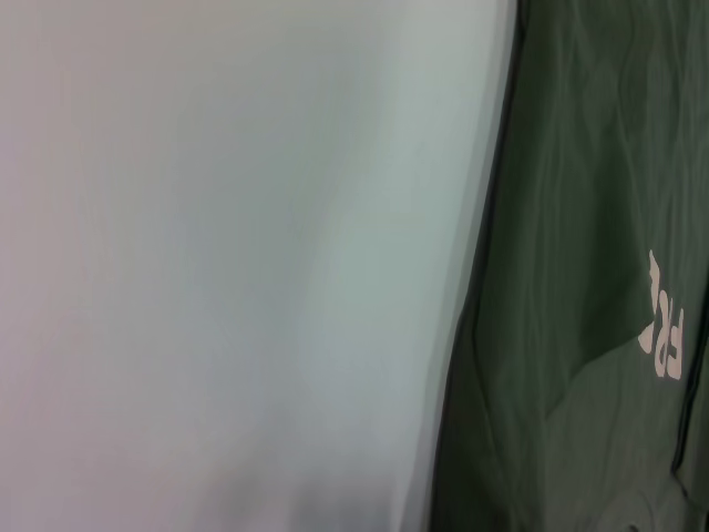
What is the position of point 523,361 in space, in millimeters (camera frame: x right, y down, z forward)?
(56, 29, 215)

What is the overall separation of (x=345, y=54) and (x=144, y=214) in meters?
0.066

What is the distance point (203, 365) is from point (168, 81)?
0.164 feet

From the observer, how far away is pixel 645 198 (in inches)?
13.67

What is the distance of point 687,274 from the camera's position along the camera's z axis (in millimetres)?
437

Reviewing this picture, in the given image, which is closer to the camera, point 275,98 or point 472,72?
point 275,98

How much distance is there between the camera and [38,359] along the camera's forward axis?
0.099m

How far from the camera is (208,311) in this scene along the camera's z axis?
12.3 cm

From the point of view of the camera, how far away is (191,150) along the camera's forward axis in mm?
119

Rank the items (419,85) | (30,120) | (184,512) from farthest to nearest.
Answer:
(419,85), (184,512), (30,120)

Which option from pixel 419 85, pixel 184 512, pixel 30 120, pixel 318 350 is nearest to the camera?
pixel 30 120

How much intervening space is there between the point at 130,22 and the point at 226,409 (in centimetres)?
7.0

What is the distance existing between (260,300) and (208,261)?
16 millimetres

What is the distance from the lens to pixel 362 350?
0.163 metres

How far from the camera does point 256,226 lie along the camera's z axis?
0.132 metres

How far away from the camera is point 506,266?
0.702 ft

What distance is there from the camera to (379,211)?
16.6 centimetres

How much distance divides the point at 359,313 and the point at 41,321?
78mm

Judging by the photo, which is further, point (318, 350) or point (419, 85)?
point (419, 85)

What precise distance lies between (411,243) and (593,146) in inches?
5.25

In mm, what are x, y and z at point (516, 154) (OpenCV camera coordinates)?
(54, -37, 218)

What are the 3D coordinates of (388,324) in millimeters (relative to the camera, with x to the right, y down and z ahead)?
(10, 14, 171)

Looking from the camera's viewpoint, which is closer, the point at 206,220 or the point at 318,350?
the point at 206,220
